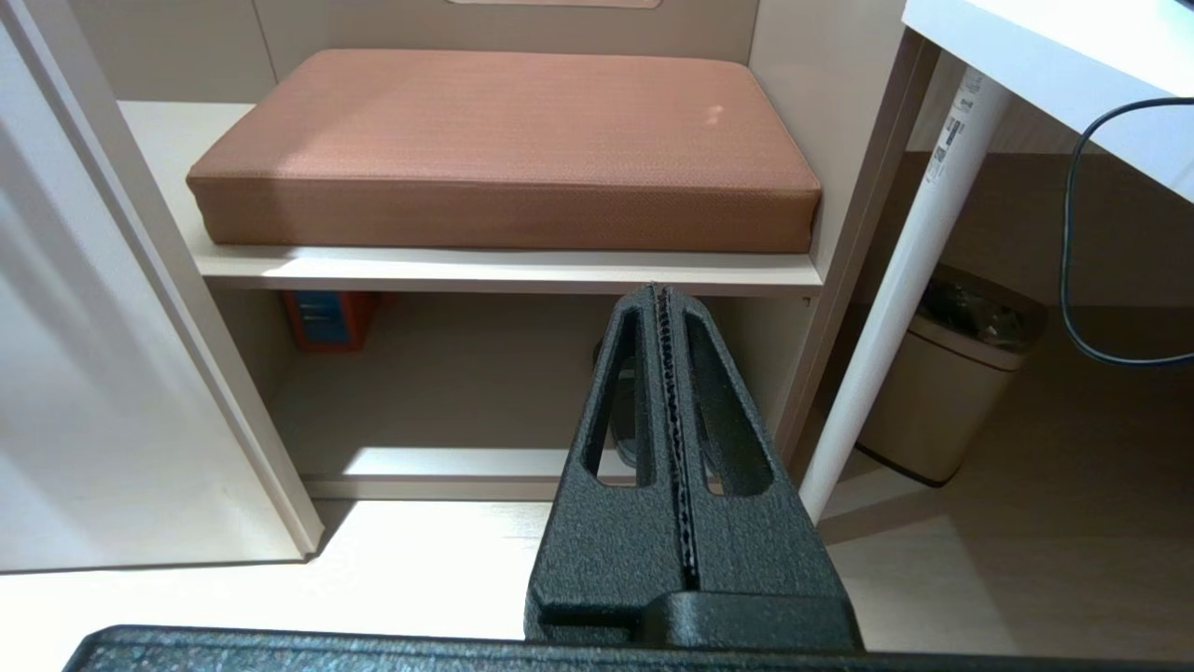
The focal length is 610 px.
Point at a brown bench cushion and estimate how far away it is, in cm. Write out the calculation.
Position in the image: (408, 147)
Edges: (214, 145), (801, 154)
Span in pixels = √((801 - 214)² + (154 - 145)²) = 587 px
Real span ≈ 64.7 cm
Depth = focal length × real span / span in pixels = 610 × 64.7 / 587 = 67.2 cm
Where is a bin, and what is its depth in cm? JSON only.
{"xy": [976, 328], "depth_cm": 78.4}
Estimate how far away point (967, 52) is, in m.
0.390
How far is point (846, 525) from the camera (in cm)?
87.8
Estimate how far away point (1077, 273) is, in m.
1.236
